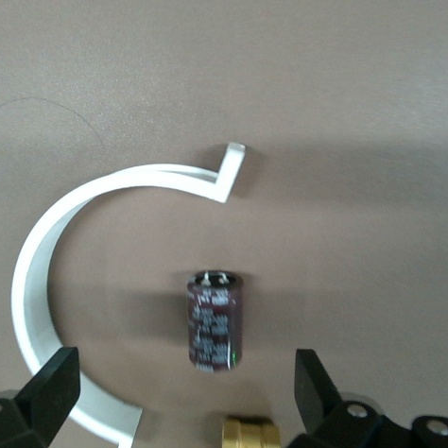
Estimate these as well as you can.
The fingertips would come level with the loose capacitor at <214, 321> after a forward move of 2.2 centimeters.
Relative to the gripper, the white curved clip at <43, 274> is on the left.
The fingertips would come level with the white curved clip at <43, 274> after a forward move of 4.9 centimeters.
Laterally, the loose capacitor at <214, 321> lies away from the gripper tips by 1.2 centimeters to the right.
